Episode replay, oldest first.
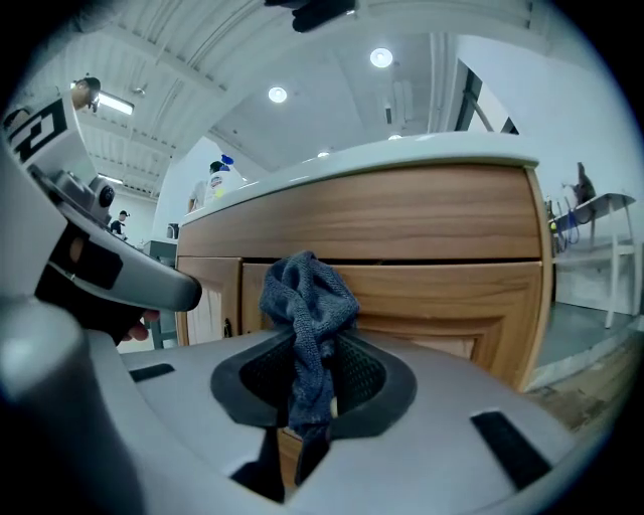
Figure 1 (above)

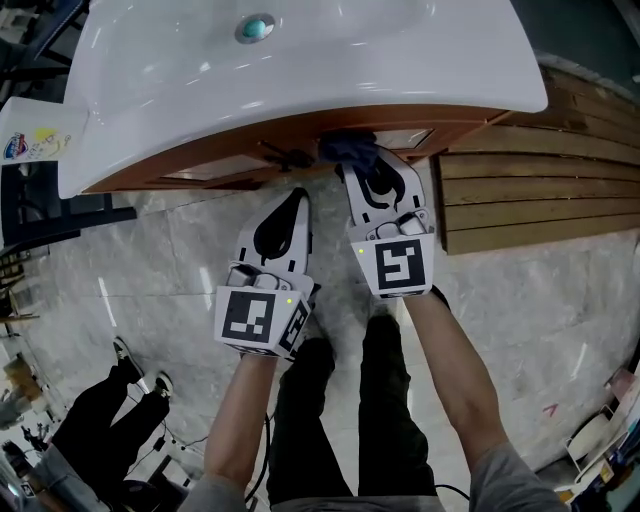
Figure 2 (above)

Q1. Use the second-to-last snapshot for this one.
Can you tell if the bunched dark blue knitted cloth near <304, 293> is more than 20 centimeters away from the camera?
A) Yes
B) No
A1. B) No

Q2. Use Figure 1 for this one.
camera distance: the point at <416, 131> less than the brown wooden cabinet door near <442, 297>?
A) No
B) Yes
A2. A) No

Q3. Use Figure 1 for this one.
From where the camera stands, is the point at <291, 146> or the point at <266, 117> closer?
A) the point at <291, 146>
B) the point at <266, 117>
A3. B) the point at <266, 117>

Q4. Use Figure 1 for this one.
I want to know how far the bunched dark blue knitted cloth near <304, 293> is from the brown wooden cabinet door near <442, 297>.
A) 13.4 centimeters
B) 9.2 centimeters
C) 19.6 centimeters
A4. B) 9.2 centimeters

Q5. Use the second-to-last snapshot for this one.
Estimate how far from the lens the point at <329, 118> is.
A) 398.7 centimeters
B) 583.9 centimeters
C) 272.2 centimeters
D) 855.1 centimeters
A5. A) 398.7 centimeters

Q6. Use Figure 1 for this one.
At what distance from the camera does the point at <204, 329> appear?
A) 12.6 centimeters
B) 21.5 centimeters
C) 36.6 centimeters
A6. B) 21.5 centimeters

